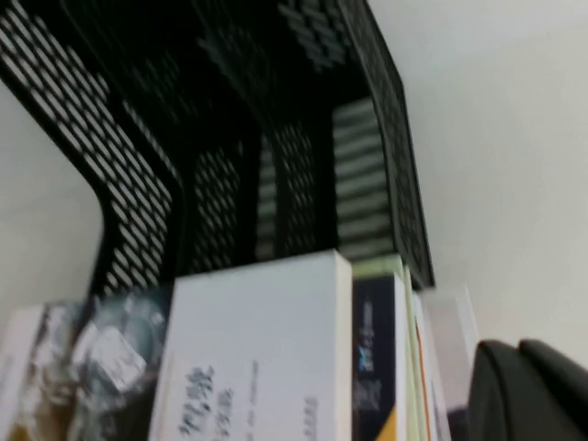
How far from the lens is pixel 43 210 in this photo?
0.679 m

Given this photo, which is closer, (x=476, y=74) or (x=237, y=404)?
(x=237, y=404)

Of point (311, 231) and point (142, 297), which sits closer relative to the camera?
point (142, 297)

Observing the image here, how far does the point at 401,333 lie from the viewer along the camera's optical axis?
10.95 inches

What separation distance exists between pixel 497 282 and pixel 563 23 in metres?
0.258

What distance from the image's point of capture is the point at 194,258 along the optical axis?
1.470 feet

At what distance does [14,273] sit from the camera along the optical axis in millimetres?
640

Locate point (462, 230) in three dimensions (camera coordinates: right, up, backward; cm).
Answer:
(13.6, 0.2, -44.7)

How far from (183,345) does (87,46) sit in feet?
0.865

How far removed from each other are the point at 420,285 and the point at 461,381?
0.065 metres

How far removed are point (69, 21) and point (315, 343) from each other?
0.312 m

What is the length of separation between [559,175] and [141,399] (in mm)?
346

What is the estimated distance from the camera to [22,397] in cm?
33.4

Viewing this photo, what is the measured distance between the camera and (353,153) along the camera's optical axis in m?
0.500

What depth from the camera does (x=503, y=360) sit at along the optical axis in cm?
10.4

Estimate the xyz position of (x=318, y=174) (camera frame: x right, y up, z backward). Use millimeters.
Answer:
(22, 51, -481)

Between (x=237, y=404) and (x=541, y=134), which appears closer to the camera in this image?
(x=237, y=404)

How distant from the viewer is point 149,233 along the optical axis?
1.615 feet

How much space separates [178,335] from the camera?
30.3 cm

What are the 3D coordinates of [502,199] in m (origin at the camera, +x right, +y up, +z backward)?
(0.167, 0.026, -0.446)

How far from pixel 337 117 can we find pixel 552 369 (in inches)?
17.79
